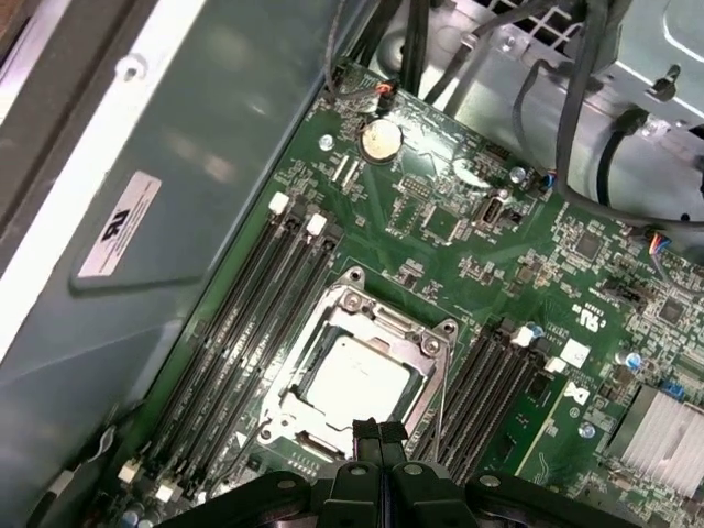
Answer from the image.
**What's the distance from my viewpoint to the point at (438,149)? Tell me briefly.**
The point at (438,149) sits 22.6 cm from the camera.

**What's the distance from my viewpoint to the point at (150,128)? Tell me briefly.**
The point at (150,128) sits 9.9 cm from the camera.

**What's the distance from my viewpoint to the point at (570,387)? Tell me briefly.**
The point at (570,387) sits 23.0 cm from the camera.

